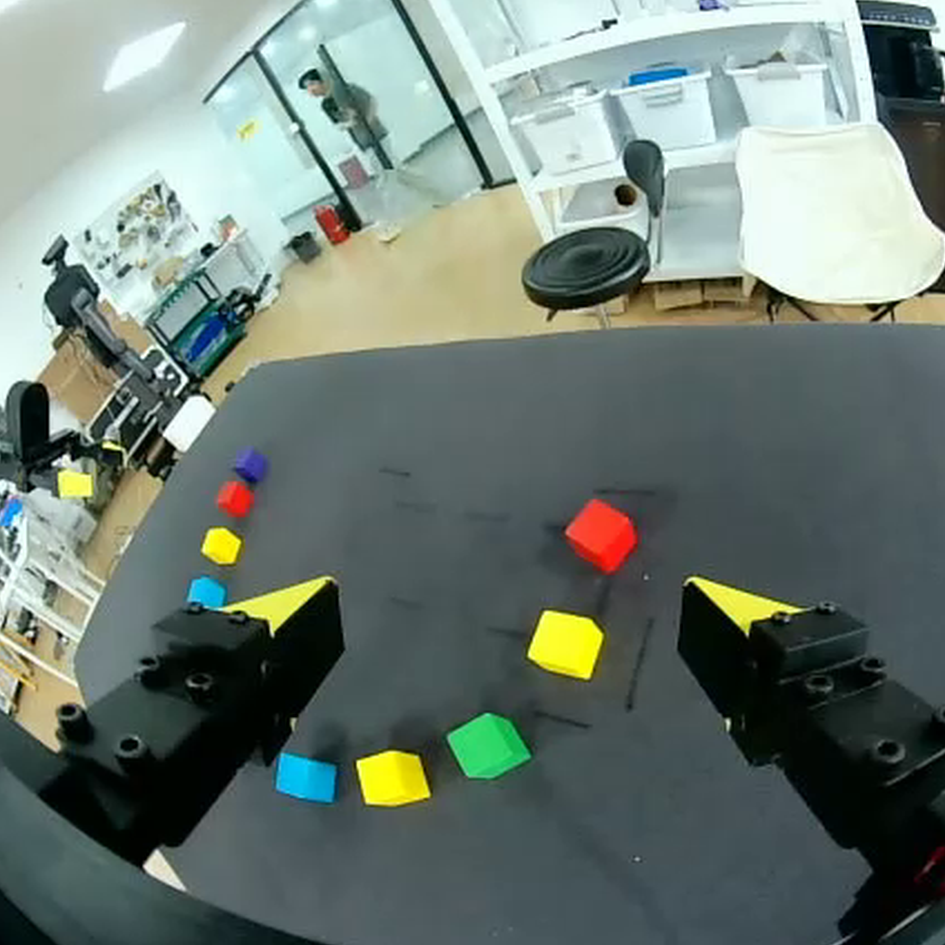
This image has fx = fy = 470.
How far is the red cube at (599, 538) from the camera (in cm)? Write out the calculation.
Real size ≈ 3.8 cm
Edges: (581, 557), (625, 513)
Size in the image = sqrt((625 - 581)^2 + (557 - 513)^2) = 62 px
Distance from the camera = focal length * real size / size in the image = 470 * 3.8 / 62 = 28.8 cm
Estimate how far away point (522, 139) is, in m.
1.37
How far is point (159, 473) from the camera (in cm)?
243.0
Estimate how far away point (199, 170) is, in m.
3.50
